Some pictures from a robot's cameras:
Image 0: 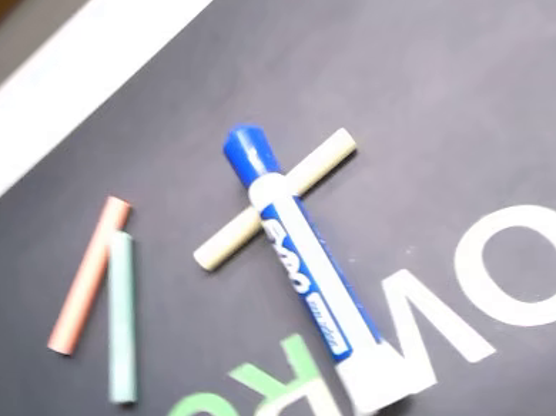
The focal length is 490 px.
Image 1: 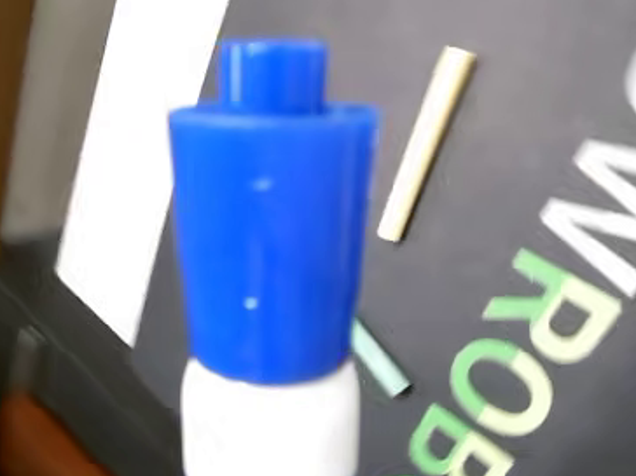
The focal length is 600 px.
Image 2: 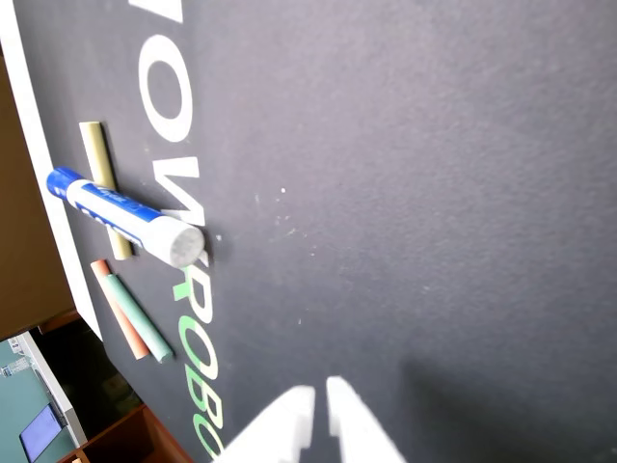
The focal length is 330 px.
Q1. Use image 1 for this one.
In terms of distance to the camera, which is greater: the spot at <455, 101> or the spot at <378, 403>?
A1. The spot at <378, 403> is the farther one.

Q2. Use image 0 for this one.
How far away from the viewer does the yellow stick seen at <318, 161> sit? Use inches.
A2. I'd estimate 8.0 in.

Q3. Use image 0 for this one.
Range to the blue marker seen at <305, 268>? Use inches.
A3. 6.9 in or so.

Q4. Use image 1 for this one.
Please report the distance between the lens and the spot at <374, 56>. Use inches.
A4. Its depth is about 10.1 in.

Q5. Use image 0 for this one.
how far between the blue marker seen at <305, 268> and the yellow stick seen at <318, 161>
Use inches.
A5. Straight line: 1.9 in.

